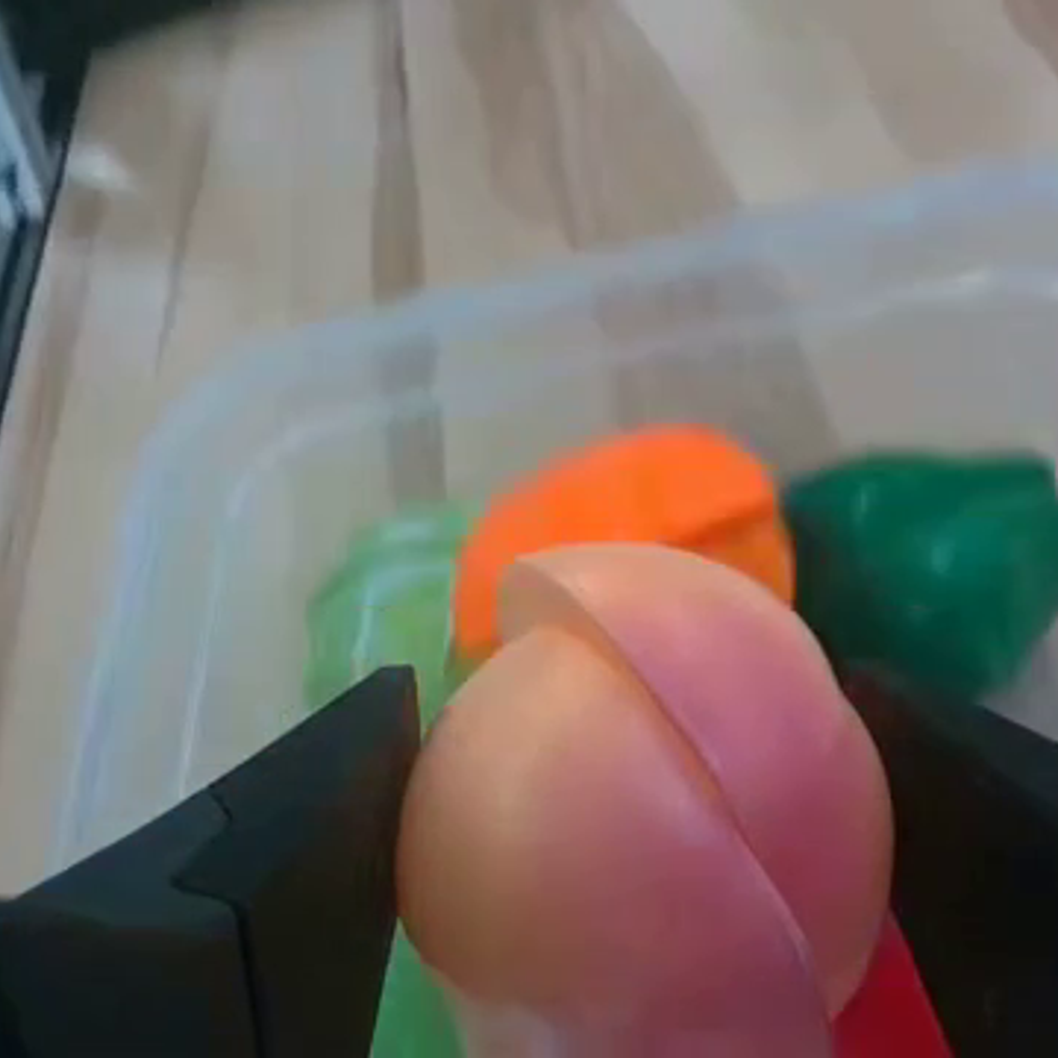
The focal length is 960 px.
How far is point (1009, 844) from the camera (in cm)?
7.4
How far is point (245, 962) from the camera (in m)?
0.061
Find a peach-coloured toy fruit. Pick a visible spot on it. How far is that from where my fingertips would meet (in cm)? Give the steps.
Where the fingertips would meet: at (633, 699), depth ≈ 10.9 cm
Peach-coloured toy fruit: at (645, 821), depth ≈ 7.3 cm
Ahead = object depth − fingertip depth = 7.3 − 10.9 = -3.6 cm
Right of the fingertips ≈ -0.3 cm
Down from the fingertips ≈ 0.3 cm
Total distance = √(ahead² + right² + down²) = √((-3.6)² + (-0.3)² + 0.3²) = 3.6 cm
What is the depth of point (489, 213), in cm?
28.8
